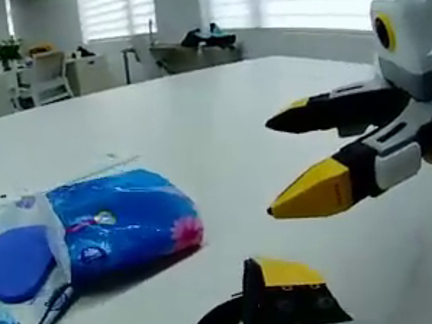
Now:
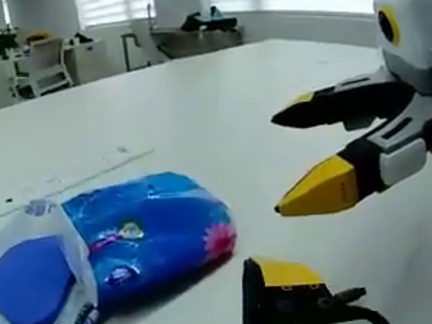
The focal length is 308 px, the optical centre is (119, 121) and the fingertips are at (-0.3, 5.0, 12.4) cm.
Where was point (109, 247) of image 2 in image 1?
[84, 231]
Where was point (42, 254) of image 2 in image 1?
[27, 240]
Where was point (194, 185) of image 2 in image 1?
[165, 182]
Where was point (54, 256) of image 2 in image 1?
[38, 242]
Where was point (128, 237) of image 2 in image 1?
[101, 223]
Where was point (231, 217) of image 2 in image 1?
[197, 211]
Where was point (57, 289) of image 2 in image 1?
[38, 270]
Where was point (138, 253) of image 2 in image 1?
[109, 237]
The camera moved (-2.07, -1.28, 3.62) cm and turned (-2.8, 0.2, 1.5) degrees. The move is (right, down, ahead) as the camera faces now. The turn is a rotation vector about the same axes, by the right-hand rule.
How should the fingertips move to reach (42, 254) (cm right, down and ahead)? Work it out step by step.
Same point in image 1: (27, 240)
Lens distortion: significant, but it mostly cancels in the depth
Without the rotation = (27, 240) rotated by (2.8, -0.2, -1.5) degrees = (30, 225)
Disparity in y = 225 − 254 = -29 px
Pixels from centre = 225 − 121 = 104 px
Depth = (focal length × move down − pixels from centre × move ahead) ÷ disparity = (308 × (-1.28) − 104 × 3.62) ÷ (-29) = (-394.24 − 376.48) ÷ (-29) = -770.72 ÷ (-29) = 26.6 cm
Right of the camera ≈ -7.2 cm
Down from the camera ≈ 12.5 cm
From the fingertips = (right, down, depth) − fingertips = (-7.2, 12.5, 26.6) − (-0.3, 5.0, 12.4) = (-6.9, 7.5, 14.2) cm
Between the fingers? no
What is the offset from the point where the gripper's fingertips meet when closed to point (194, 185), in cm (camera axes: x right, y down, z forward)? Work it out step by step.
Same point in image 1: (165, 182)
Lens distortion: too large to triangulate
Depth by eye ≈ 26.2 cm
Right of the camera ≈ 6.7 cm
Down from the camera ≈ 5.6 cm
From the fingertips = (right, down, depth) − fingertips = (6.7, 5.6, 26.2) − (-0.3, 5.0, 12.4) = (7.0, 0.6, 13.8) cm
Between the fingers? no
